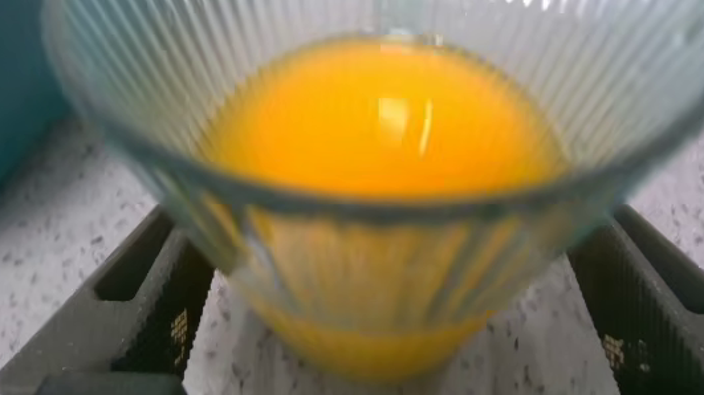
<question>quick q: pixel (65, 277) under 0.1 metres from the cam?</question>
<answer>no</answer>
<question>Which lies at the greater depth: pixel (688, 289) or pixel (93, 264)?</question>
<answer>When pixel (688, 289) and pixel (93, 264) are compared by camera distance, the farther is pixel (93, 264).</answer>
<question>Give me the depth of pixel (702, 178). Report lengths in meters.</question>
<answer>Pixel (702, 178) sits 0.166 metres from the camera.</answer>
